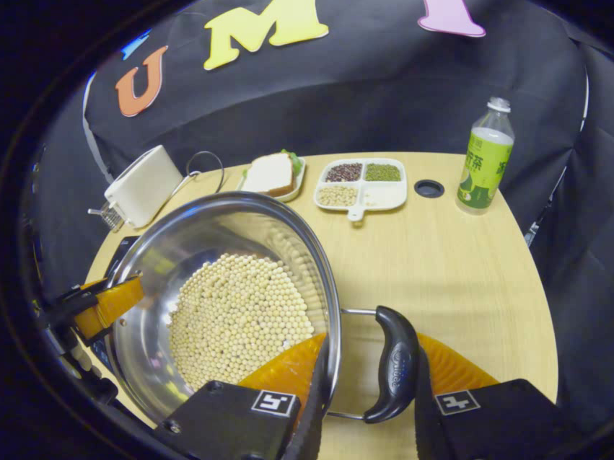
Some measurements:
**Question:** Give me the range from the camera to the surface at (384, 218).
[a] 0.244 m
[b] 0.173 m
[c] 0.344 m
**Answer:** c

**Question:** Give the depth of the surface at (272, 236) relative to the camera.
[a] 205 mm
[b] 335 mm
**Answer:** a

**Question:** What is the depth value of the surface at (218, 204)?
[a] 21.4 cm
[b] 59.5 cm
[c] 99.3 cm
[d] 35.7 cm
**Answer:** a

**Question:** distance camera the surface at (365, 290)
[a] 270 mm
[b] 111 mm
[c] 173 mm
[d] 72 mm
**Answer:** a

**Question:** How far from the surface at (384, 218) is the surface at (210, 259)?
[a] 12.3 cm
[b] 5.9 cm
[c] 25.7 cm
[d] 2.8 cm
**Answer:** c

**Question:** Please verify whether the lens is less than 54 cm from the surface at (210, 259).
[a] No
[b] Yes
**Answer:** b

